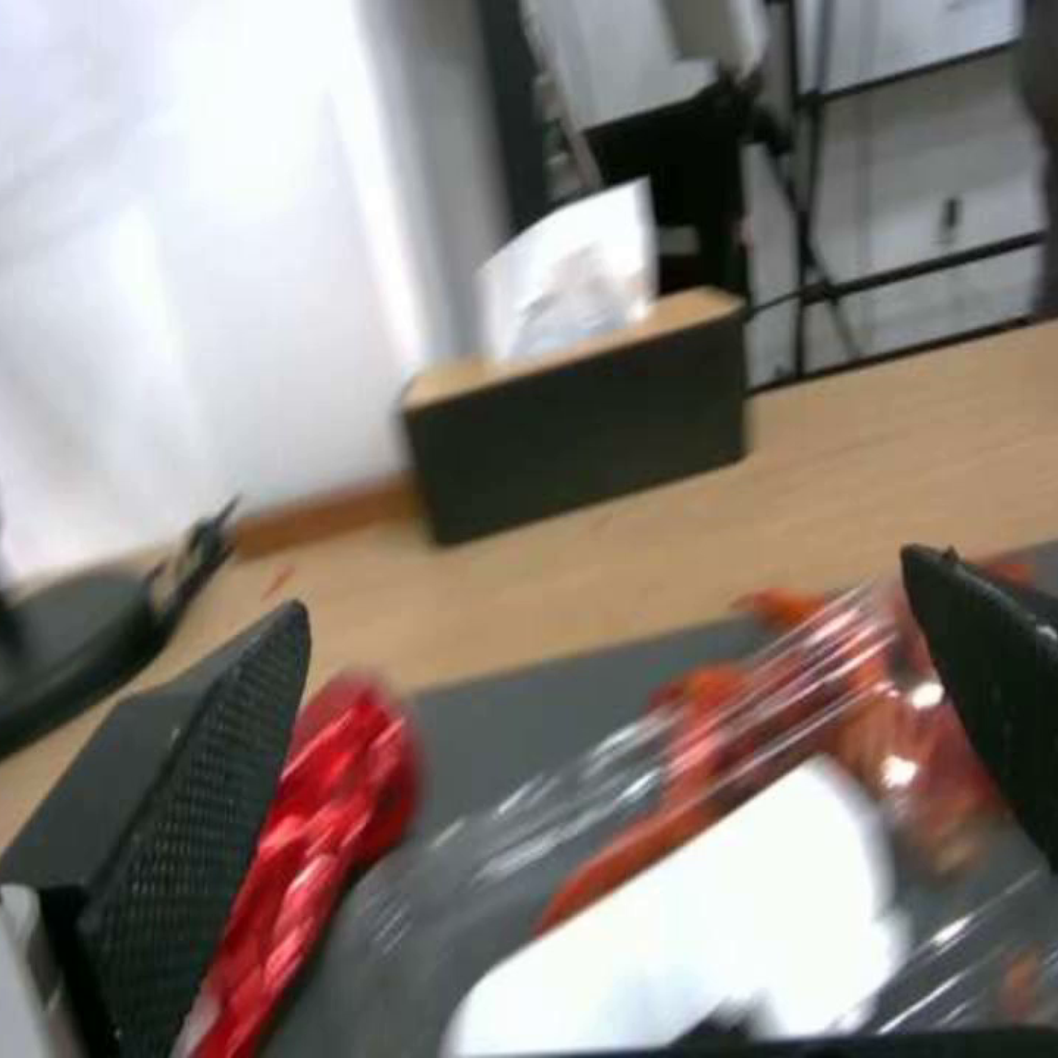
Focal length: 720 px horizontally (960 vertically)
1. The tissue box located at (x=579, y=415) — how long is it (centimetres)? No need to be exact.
24
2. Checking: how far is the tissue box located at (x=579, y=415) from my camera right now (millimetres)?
503
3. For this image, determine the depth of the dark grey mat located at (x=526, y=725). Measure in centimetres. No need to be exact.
36
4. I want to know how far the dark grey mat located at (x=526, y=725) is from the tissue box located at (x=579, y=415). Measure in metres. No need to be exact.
0.20
